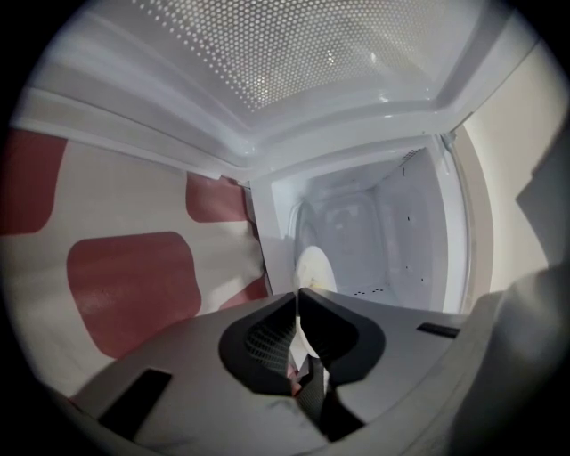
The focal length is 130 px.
How far does point column 322, row 219 lie from the point of view of this shot?
(a) 28.5 inches (b) 101.1 inches (c) 53.6 inches (d) 15.1 inches
(d)
Looking at this photo, what's the depth of point column 242, row 220?
(a) 15.9 inches (b) 6.2 inches (c) 9.9 inches
(b)
Determine the distance from point column 364, row 296 to point column 407, row 289.
(a) 2.3 inches (b) 5.0 inches
(b)
How far from the camera would you say point column 364, row 296 is?
(a) 12.7 inches (b) 6.1 inches (c) 2.9 inches (d) 26.5 inches
(a)
Point column 227, row 199 vs point column 394, row 250, which is nearer the lens?
(a) point column 227, row 199 (b) point column 394, row 250
(a)
camera to point column 289, row 175 distance pls
(a) 7.8 inches (b) 5.4 inches (c) 3.7 inches (d) 2.6 inches
(b)
Camera-to-point column 407, row 289 range?
(a) 4.0 inches (b) 8.6 inches (c) 18.3 inches (d) 39.2 inches
(b)
